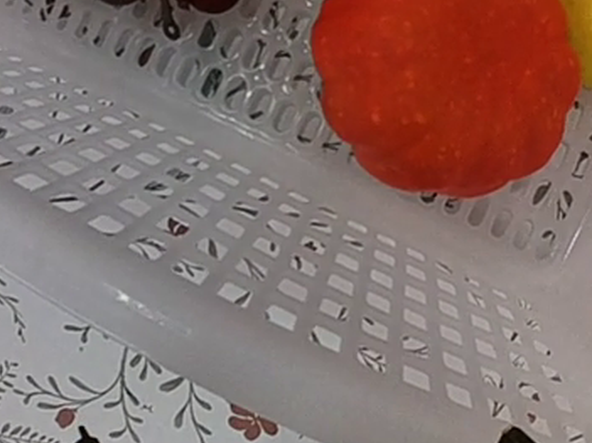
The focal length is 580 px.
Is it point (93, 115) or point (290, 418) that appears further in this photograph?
point (93, 115)

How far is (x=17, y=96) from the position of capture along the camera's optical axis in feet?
0.51

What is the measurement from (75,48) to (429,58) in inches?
5.52

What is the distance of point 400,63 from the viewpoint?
0.13 metres

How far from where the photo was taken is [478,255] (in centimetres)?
19.6

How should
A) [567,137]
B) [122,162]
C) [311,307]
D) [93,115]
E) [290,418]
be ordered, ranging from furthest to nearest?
[567,137], [93,115], [122,162], [311,307], [290,418]

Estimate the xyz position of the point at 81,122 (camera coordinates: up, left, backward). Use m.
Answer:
(0.029, 0.063, -0.160)

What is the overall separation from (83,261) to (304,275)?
0.175 ft

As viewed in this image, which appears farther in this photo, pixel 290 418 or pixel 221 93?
pixel 221 93

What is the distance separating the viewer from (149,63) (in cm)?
20.1

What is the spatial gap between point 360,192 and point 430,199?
0.083 feet

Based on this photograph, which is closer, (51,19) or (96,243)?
(96,243)

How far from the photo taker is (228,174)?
0.571ft

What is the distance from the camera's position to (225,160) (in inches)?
7.18

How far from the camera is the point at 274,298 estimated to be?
0.393 ft

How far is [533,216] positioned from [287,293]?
0.12 m

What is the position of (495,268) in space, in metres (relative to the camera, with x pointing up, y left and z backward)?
(-0.017, -0.070, -0.195)

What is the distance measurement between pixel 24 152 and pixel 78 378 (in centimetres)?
12.4

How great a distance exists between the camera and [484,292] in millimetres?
180

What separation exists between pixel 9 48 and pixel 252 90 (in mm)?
95

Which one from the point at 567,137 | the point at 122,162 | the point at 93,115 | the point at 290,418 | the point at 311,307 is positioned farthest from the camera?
the point at 567,137

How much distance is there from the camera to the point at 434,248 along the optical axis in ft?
0.64

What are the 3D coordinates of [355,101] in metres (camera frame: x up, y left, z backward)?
(0.029, -0.014, -0.137)
